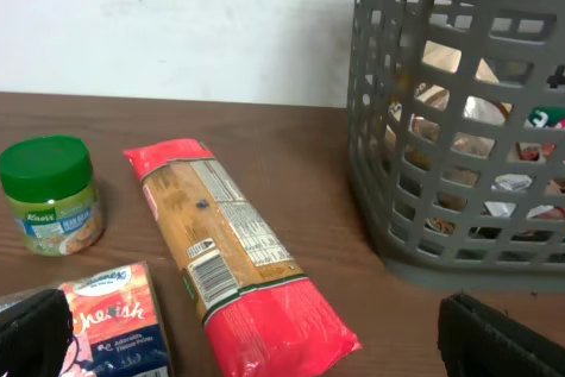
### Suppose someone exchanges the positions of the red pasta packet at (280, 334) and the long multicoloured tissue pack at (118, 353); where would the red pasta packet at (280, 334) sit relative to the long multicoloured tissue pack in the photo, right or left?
Left.

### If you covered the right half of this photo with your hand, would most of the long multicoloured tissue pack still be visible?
Yes.

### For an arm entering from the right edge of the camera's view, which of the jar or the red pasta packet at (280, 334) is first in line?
The red pasta packet.

